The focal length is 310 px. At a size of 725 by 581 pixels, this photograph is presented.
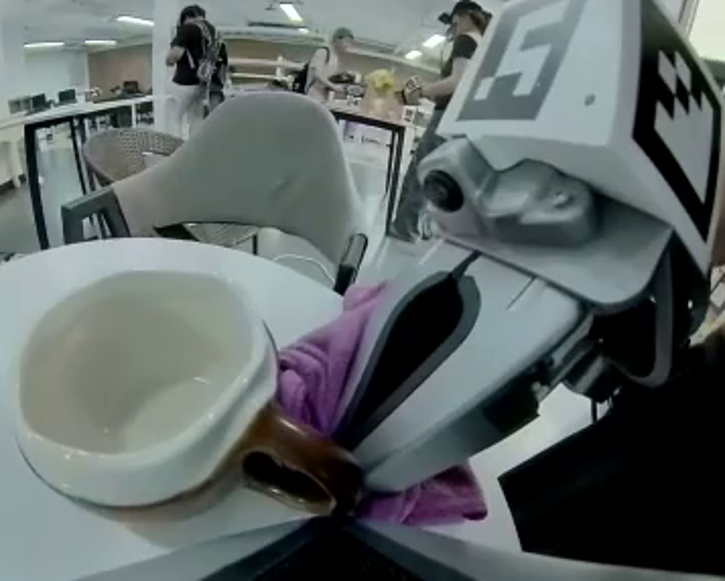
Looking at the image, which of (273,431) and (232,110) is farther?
(232,110)

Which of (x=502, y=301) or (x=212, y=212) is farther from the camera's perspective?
(x=212, y=212)

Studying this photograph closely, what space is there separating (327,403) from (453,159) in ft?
0.364

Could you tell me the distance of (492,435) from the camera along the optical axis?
91 millimetres

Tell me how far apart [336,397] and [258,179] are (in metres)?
0.670

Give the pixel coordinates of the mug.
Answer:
[139,393]

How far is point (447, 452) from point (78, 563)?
6.75 inches

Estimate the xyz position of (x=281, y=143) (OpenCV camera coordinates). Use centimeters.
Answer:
(-17.0, -33.1, 66.1)

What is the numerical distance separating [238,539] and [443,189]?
146mm

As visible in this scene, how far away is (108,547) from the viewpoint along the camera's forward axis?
0.078m

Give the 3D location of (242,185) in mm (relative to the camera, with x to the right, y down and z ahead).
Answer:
(-266, -249, 679)

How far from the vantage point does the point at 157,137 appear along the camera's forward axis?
0.999m

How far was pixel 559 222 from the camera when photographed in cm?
8.8

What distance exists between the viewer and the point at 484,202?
11.4 cm

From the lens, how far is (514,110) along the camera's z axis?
0.103m

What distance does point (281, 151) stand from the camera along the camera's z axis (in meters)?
0.669

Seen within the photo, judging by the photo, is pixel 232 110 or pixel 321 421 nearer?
pixel 321 421

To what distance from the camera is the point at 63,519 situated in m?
0.079
